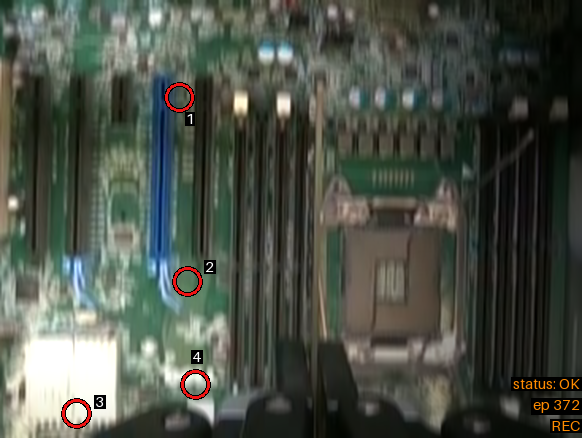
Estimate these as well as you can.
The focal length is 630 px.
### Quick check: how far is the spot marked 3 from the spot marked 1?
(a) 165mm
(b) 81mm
(a) 165mm

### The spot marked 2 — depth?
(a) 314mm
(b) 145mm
(a) 314mm

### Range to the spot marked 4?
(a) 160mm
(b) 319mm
(b) 319mm

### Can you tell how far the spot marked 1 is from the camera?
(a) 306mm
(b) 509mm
(a) 306mm

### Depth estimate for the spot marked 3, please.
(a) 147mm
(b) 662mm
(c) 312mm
(c) 312mm

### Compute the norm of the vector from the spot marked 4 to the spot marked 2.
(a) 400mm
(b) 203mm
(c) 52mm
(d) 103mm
(c) 52mm

